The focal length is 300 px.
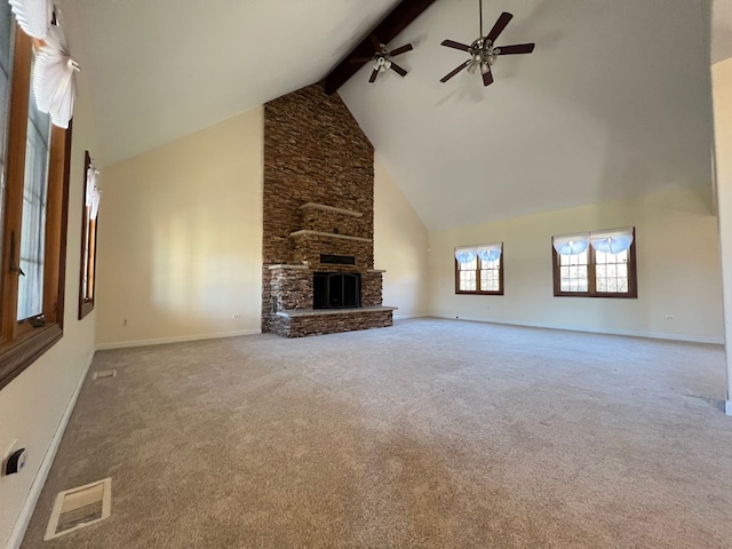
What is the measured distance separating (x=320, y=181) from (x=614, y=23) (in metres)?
5.40

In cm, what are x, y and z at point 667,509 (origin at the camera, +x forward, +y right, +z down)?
(132, 133, 103)

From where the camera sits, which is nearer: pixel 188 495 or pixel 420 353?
pixel 188 495

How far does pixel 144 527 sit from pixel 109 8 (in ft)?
10.4

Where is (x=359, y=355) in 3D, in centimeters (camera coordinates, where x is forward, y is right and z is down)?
(412, -9, 111)

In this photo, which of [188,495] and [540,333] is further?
[540,333]

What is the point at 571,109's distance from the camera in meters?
4.83

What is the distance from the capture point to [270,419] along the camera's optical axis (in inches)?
86.2

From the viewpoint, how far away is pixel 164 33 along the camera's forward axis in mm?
2666

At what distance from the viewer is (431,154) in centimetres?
705

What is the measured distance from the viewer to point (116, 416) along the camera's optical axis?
2.25 m

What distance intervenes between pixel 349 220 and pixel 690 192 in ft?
20.8

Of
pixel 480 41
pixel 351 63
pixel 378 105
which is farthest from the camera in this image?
pixel 378 105

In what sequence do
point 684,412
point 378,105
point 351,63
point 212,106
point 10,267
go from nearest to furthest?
point 10,267 < point 684,412 < point 212,106 < point 351,63 < point 378,105

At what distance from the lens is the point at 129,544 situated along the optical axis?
1136 millimetres

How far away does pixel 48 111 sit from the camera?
1468mm

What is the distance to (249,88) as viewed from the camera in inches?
194

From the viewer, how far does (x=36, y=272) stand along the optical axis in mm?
1824

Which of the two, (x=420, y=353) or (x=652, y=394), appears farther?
(x=420, y=353)

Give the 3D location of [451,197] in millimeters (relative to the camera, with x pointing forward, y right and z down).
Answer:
(7789, 2209, -2001)

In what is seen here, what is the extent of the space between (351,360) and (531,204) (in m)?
5.70

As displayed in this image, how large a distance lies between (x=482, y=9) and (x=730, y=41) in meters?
3.13

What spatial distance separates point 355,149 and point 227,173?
3367 millimetres
